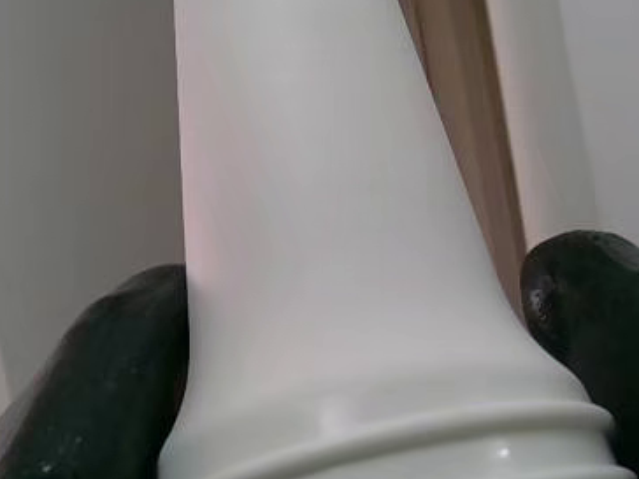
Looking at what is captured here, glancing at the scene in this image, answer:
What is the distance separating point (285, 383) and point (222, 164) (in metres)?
0.03

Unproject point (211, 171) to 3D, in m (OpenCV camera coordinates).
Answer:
(-0.012, -0.008, 0.082)

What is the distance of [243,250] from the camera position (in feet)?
0.25

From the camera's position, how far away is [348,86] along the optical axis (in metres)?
0.08

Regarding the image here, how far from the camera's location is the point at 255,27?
8.4 cm

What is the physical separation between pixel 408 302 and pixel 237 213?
0.02m

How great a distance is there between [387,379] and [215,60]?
44mm

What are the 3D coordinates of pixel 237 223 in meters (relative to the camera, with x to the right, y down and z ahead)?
(-0.009, -0.002, 0.077)

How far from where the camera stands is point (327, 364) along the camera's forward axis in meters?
0.07

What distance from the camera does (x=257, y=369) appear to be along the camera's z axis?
0.07 meters

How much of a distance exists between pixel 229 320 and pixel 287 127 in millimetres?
22

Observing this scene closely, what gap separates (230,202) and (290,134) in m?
0.01

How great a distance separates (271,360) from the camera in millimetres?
67

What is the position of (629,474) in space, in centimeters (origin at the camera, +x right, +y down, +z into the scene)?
(2.8, 2.1, 6.4)

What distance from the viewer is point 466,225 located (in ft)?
0.26

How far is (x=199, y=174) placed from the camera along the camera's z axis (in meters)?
0.08

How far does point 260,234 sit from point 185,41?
0.100 ft

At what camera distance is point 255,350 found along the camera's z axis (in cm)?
6.9
